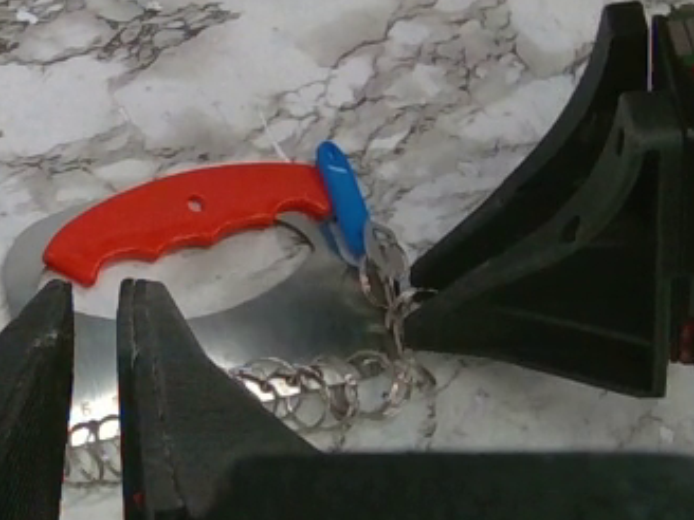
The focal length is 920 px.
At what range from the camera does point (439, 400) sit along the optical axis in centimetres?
34.2

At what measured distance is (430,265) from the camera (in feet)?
1.12

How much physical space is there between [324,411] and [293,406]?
1.1 centimetres

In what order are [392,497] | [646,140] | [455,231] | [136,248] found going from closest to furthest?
[392,497], [646,140], [136,248], [455,231]

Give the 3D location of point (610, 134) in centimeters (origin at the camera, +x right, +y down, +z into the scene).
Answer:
(7.0, -3.5, 27.0)

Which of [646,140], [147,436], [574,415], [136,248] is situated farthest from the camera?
[574,415]

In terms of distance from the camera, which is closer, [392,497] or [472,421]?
[392,497]

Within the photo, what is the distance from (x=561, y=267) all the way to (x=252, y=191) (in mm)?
111

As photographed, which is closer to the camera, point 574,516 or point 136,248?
point 574,516

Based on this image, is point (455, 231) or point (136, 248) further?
point (455, 231)

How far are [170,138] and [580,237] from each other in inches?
5.90

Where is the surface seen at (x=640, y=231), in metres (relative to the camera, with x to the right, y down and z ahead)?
(0.077, -0.009, 0.273)

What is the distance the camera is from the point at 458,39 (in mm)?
434

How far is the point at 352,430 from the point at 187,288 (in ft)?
0.24

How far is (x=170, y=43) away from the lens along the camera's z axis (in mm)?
363

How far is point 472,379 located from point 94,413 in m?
0.14

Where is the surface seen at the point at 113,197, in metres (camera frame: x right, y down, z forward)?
(-0.082, -0.022, 0.315)

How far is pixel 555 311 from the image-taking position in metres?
0.30

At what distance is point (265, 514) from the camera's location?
0.110 ft

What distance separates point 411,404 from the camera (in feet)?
1.10

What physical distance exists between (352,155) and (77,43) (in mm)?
119

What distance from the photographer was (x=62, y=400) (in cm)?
12.1

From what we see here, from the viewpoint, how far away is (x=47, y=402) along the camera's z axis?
104mm
